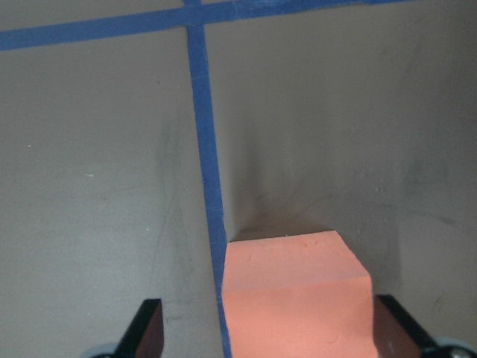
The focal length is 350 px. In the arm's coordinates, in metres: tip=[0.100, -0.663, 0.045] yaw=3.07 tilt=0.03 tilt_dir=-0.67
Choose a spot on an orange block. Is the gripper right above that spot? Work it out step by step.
Orange block: at (297, 292)
Where the gripper would land: (265, 304)
Error right in the picture ≈ 0.012 m
Error up in the picture ≈ 0.012 m
Picture right, in the arm's axes = (cos(yaw), sin(yaw)) = (cos(3.07), sin(3.07)) = (-0.997, 0.072)
Picture up, in the arm's axes = (-sin(yaw), cos(yaw)) = (-0.072, -0.997)
Move = error right * picture right + error up * picture up = 0.012 * (-0.997, 0.072) + 0.012 * (-0.072, -0.997) = (-0.013, -0.011) m
New position = tip + move = (0.100, -0.663) + (-0.013, -0.011) = (0.087, -0.674) m
Distance to move = sqrt((-0.013)^2 + (-0.011)^2) = 0.017 m
Lined up (within 0.02 m)? 0.017 < 0.02, so yes
